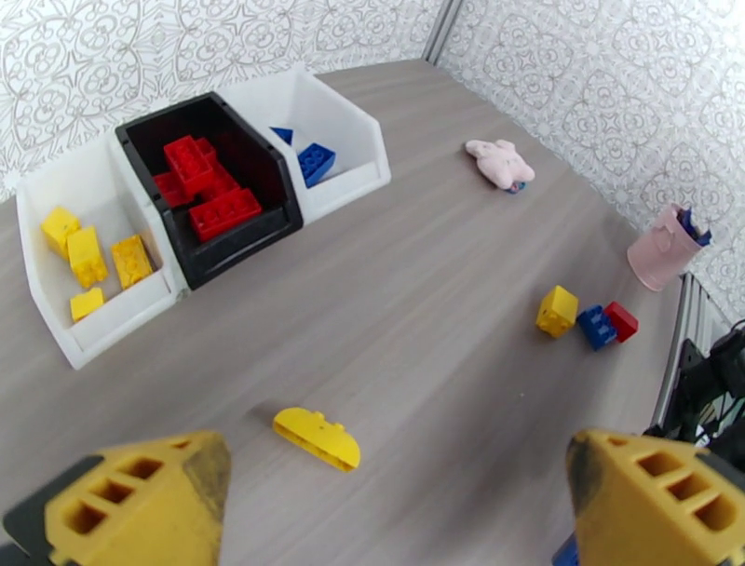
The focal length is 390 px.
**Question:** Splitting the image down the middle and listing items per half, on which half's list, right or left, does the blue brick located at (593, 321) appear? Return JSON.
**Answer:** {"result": "right"}

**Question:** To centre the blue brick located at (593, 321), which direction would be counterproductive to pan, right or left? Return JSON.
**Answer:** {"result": "left"}

